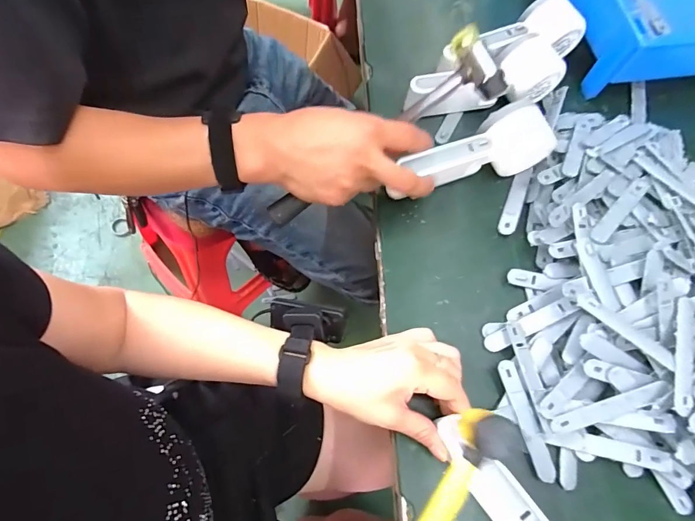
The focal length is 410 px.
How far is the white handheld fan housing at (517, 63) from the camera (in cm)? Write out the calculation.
Edges: (405, 102), (552, 48)
Real size ≈ 17.3 cm
Size in the image = sqrt((552 - 405)^2 + (102 - 48)^2) = 157 px
Depth = focal length * real size / size in the image = 410 * 17.3 / 157 = 45.2 cm
